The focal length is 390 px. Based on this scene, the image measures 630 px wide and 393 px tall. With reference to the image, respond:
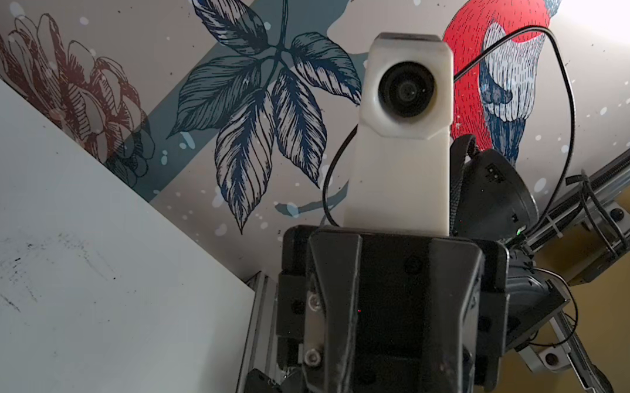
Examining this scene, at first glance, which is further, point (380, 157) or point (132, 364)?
point (132, 364)

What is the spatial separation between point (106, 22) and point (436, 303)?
0.619 m

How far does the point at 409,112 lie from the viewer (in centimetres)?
15.6

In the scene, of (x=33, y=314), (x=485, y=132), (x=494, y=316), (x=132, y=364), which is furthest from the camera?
(x=485, y=132)

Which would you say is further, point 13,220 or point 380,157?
point 13,220

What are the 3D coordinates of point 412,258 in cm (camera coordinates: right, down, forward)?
(4.1, 2.4, 15.8)

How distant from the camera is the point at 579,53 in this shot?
566mm

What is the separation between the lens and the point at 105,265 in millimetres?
505

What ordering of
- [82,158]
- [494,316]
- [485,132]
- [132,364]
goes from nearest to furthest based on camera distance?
[494,316], [132,364], [82,158], [485,132]

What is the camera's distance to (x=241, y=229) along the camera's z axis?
724 millimetres

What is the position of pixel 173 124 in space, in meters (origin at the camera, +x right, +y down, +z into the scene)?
(-0.211, -0.101, 0.645)

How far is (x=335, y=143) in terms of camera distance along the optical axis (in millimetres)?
642

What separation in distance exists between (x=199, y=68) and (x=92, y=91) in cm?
16.2

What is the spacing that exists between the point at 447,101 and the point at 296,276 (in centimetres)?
9.6

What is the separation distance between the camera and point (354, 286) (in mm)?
127

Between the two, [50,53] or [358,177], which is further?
[50,53]

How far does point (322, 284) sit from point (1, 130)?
0.540m

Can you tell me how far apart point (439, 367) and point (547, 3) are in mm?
610

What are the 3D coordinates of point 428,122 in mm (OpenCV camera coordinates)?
(46, -27, 154)

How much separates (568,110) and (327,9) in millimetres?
418

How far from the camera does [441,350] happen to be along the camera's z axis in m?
0.102

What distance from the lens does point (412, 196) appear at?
169 mm

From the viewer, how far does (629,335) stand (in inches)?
35.11
